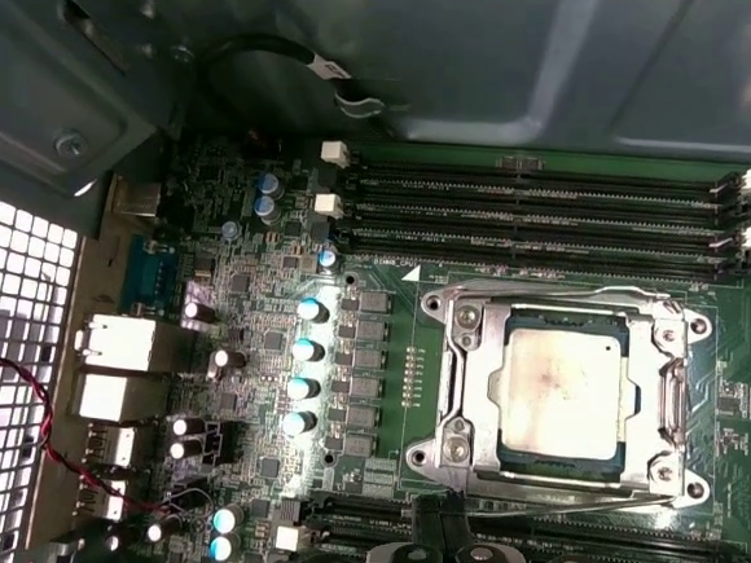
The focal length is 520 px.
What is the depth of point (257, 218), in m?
0.20
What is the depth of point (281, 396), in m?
0.19
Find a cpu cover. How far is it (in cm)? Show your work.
Position in the image: (673, 403)
Endpoints: (439, 392), (688, 405)
Span in the image = √((688 - 439)² + (405 - 392)²) = 249 px
True span ≈ 8.4 cm
Distance = focal length × true span / span in the image = 520 × 8.4 / 249 = 17.5 cm
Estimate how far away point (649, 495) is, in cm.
17.1
